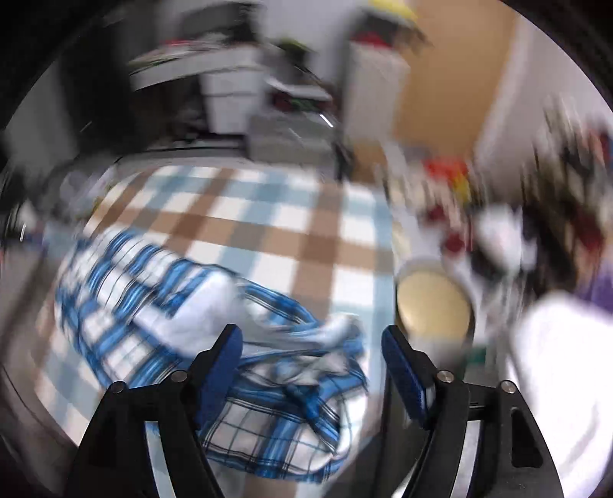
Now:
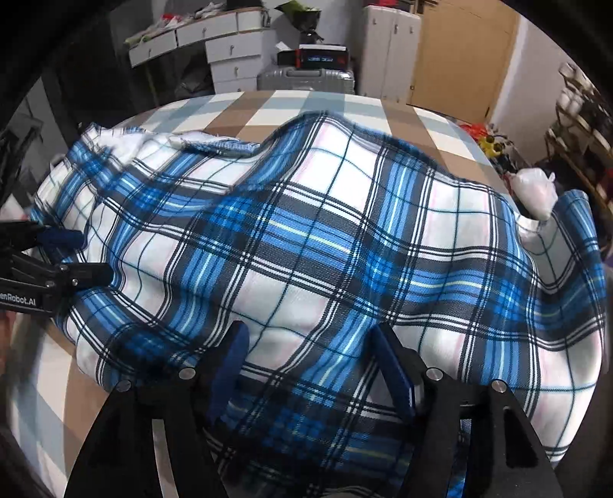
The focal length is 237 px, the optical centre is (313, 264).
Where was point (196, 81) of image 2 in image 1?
[196, 109]
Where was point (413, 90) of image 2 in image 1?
[399, 123]
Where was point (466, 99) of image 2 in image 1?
[453, 135]
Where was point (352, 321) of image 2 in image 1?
hidden
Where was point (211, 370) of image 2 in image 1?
on the gripper
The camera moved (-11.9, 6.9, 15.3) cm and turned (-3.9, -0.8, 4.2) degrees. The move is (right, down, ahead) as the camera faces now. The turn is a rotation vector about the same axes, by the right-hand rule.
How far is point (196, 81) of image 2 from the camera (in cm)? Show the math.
In image 1: (196, 109)
Lens distortion: too large to triangulate
Depth ~ 100.1 cm
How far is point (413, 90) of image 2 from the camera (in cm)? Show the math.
In image 1: (399, 123)
Lens distortion: too large to triangulate
Depth ~ 123.8 cm
